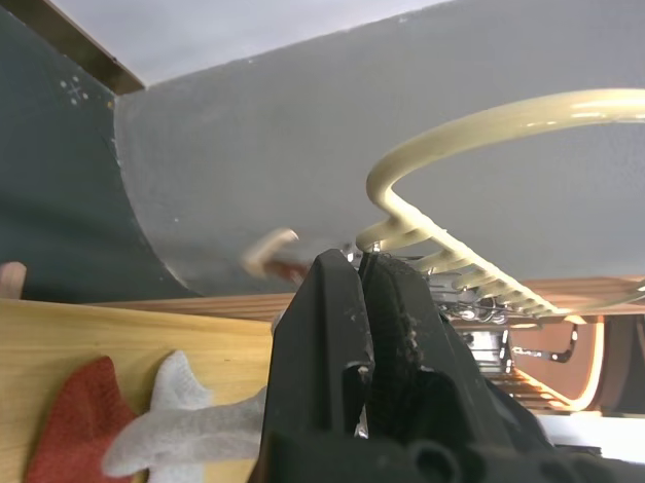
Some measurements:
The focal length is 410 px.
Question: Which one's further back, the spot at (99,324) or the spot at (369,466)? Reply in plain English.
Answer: For the spot at (99,324) versus the spot at (369,466), the deeper object is the spot at (99,324).

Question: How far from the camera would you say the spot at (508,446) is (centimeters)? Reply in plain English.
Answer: In camera coordinates, the spot at (508,446) has a depth of 5.8 centimeters.

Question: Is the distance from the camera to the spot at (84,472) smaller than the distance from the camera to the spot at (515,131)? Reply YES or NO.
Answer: NO

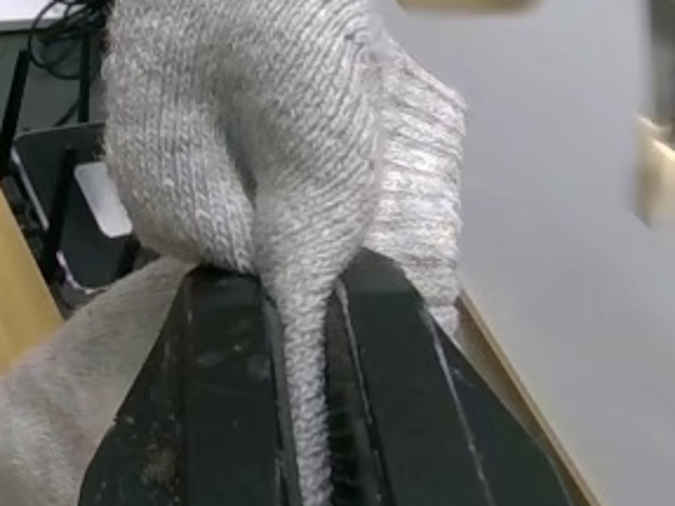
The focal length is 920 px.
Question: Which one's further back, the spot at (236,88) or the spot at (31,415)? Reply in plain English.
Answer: For the spot at (236,88) versus the spot at (31,415), the deeper object is the spot at (31,415).

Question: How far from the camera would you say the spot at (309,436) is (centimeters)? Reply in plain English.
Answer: In camera coordinates, the spot at (309,436) has a depth of 7.7 centimeters.

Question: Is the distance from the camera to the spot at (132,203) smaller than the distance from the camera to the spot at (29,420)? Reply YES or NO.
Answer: YES

